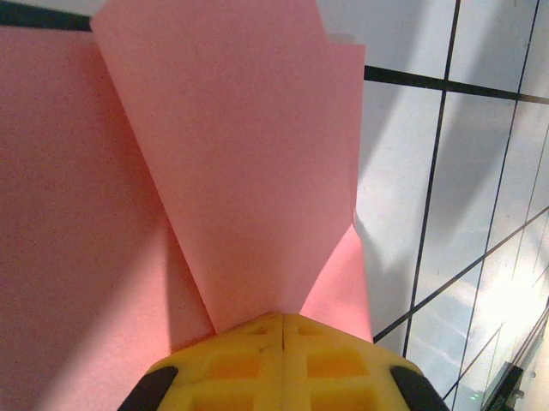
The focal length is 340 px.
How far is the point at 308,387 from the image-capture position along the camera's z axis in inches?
2.30

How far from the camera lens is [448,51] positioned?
0.125 m

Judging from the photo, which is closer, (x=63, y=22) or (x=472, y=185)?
(x=63, y=22)

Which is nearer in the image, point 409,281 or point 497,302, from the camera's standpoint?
point 409,281

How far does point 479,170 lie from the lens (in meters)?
0.177

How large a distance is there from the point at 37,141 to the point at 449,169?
152mm

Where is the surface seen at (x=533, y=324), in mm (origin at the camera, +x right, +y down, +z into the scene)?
(371, 167, 477)

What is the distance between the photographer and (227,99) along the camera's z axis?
0.068 metres

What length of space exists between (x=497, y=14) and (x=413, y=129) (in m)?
0.081

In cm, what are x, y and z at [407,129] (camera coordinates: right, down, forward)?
(4.7, -2.7, 11.8)

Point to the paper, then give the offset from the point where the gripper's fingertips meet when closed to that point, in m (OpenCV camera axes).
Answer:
(240, 171), offset (-0.008, -0.042, -0.020)

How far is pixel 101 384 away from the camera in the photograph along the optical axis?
0.064 metres

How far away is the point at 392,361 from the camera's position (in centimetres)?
6.6

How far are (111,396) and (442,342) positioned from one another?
0.641 feet

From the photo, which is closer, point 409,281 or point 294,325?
point 294,325

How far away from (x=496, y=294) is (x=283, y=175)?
0.269 meters

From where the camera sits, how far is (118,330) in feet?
0.208

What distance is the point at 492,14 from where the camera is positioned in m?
0.145
